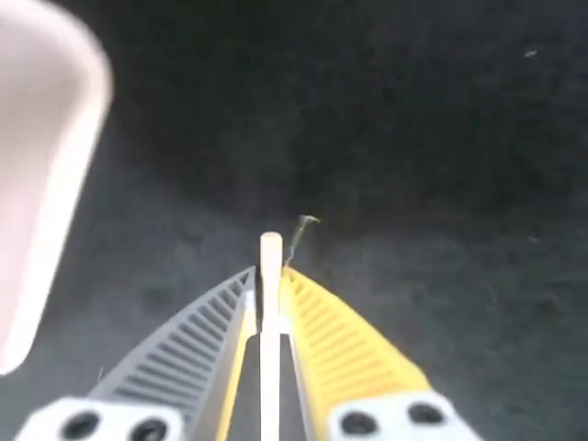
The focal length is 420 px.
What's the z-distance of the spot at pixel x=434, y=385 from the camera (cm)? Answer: 16.8 centimetres
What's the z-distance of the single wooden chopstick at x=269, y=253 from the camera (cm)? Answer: 12.7 centimetres
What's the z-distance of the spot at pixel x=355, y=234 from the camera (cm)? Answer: 14.2 centimetres
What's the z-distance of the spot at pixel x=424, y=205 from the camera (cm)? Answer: 13.7 centimetres
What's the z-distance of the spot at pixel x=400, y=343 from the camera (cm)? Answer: 16.1 centimetres
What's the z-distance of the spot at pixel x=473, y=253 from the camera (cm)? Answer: 14.4 centimetres
